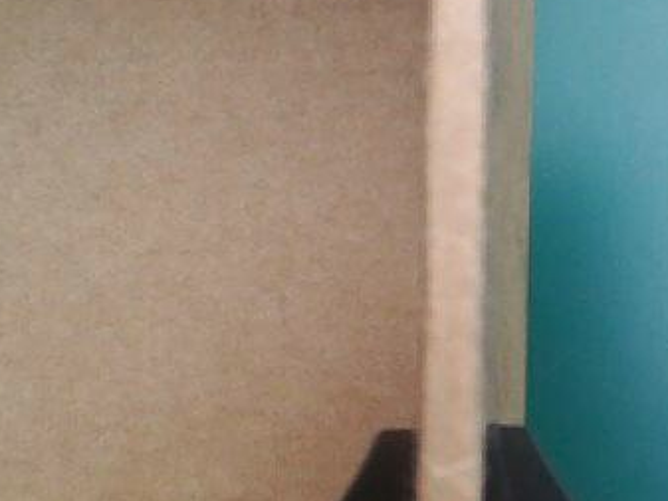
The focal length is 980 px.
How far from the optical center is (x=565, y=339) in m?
0.279

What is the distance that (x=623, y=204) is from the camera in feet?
0.919

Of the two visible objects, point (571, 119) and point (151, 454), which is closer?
point (151, 454)

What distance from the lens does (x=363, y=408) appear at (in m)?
0.171

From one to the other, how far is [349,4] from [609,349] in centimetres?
14.6

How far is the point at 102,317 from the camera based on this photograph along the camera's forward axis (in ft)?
0.588

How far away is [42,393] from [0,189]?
0.122 ft

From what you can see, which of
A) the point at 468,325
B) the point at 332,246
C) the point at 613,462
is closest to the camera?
the point at 468,325

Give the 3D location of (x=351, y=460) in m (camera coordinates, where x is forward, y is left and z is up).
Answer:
(0.172, -0.003, -0.037)

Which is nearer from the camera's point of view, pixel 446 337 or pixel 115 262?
pixel 446 337

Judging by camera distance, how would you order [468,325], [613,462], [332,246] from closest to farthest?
[468,325], [332,246], [613,462]

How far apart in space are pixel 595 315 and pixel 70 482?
0.517 feet

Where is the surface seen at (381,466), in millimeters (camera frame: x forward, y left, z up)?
(106, -5, -23)

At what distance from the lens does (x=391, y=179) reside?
0.555 feet

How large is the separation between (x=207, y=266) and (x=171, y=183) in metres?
0.016

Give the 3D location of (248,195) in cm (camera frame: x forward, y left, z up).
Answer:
(17.5, 1.5, 1.0)

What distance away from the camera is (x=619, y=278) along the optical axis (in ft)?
0.909

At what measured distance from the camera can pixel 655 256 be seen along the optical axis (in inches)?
10.80

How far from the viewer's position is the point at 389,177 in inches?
6.67

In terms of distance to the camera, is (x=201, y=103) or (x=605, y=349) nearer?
(x=201, y=103)

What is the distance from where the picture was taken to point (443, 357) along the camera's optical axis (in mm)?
79
